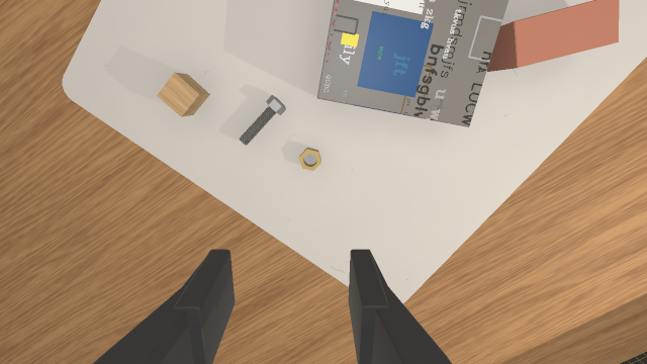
### 24 cm forward along the gripper axis — would that still leave it short of the block at x=556, y=34?
nope

### Estimate how much forward motion is left before the fingertips draw level with the bolt at x=263, y=118. Give it in centimeters. No need to be exact.
The bolt at x=263, y=118 is 18 cm ahead.

### Tell me the sideways distance I'd have to cover to line up with the bolt at x=263, y=118. Give it in centimeters. No need to be exact.
Maybe 4 cm to the left.

### How far does the camera sit from the spot at x=392, y=157 in centimeters? No need to be exact.
30 cm.

### Along the hand's own axes, what displacement gets it to the block at x=183, y=94 in centimeters? No need to be exact.
10 cm to the left, 7 cm up and 16 cm forward, gripper frame.

